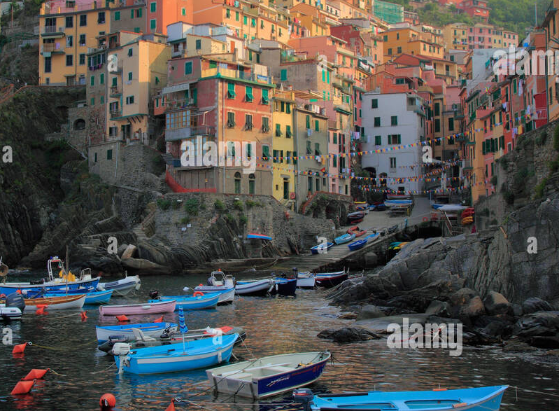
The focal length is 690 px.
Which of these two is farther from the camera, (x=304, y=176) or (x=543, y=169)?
(x=304, y=176)

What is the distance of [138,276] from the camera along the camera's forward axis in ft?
194

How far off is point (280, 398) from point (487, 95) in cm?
5189

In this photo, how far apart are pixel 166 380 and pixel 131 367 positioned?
149 centimetres

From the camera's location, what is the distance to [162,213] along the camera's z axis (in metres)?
64.8

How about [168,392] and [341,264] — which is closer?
[168,392]

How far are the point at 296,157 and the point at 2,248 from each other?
33.5 m

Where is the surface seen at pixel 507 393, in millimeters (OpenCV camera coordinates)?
(6705, 5560, 21135)

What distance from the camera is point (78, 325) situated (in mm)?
36879

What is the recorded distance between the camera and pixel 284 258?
67780 millimetres

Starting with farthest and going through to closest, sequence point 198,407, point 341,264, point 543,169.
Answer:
point 341,264 → point 543,169 → point 198,407

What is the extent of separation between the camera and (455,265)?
41.3 meters

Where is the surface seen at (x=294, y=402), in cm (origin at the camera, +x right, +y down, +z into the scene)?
(44, 591, 2089)

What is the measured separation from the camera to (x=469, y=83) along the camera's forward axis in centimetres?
7947

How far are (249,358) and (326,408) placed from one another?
31.3 ft

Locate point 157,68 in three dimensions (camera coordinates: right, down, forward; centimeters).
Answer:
(-1322, -1490, 7331)

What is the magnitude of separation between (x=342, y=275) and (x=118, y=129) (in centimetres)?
3359

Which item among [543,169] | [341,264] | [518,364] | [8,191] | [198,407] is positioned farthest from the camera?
[8,191]

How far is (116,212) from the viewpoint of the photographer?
6864 centimetres

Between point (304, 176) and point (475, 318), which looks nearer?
point (475, 318)

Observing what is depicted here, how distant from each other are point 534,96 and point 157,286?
1238 inches

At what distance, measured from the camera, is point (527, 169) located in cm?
4678

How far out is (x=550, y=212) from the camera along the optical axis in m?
32.0
